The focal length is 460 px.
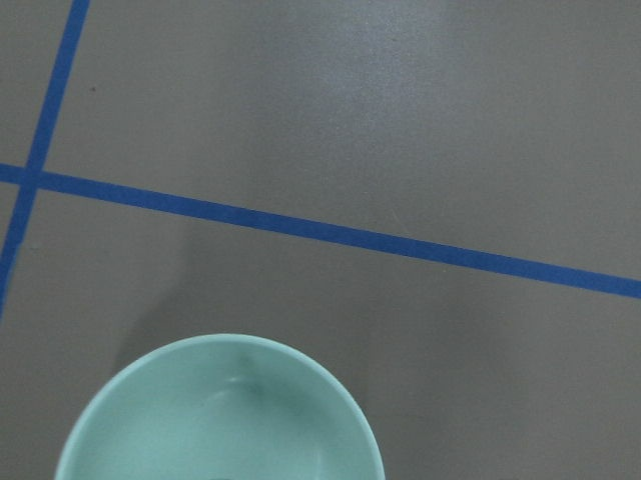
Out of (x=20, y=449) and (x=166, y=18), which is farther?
(x=166, y=18)

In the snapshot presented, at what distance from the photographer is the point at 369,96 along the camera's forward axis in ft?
0.870

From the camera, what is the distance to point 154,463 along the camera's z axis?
224 mm

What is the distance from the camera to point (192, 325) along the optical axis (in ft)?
0.816

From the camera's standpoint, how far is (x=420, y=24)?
10.66 inches

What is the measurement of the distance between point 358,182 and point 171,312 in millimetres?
124

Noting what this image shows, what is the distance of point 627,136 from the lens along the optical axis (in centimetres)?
26.8

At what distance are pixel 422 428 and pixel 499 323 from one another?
0.233ft

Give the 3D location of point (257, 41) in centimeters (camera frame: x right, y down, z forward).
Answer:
(-3.6, -11.4, 26.6)

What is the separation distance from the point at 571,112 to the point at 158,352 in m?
0.257

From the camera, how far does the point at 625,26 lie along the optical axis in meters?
0.275

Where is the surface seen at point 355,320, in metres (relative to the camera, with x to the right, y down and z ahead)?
(0.019, 0.045, 0.252)

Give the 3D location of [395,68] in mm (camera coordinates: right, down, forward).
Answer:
(43, -98, 267)

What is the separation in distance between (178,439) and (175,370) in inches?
1.86

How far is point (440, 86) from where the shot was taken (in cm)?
26.7

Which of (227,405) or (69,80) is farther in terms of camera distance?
(69,80)

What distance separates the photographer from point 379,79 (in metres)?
0.266

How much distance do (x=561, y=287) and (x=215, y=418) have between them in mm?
199

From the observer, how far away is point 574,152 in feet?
0.872

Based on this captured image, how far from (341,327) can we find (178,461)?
10.5cm
